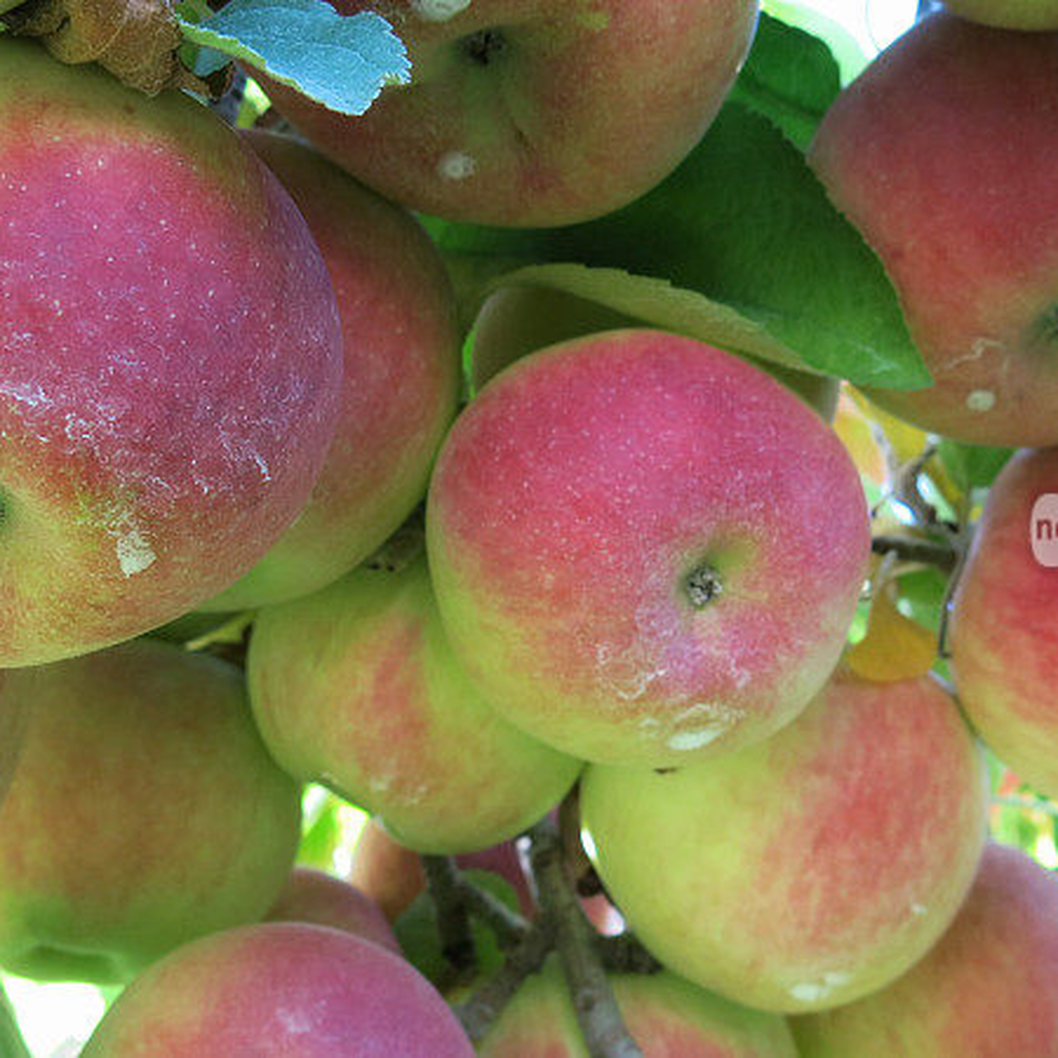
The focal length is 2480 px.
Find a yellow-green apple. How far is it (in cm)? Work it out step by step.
Location: (372, 377)
Opposite edges: (349, 570), (377, 198)
Apparent size = sqrt((377 - 349)^2 + (570 - 198)^2) = 373 px
Actual size: about 5.6 cm
Distance from the camera = focal length * actual size / apparent size = 2480 * 5.6 / 373 = 37.2 cm
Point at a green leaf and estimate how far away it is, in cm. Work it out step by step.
Location: (722, 259)
Opposite edges: (431, 226), (896, 297)
Apparent size = sqrt((896 - 431)^2 + (297 - 226)^2) = 470 px
Actual size: about 7.5 cm
Distance from the camera = focal length * actual size / apparent size = 2480 * 7.5 / 470 = 39.6 cm
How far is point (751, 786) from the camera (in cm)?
41.8
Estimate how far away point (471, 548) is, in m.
0.36
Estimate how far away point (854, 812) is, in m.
0.42
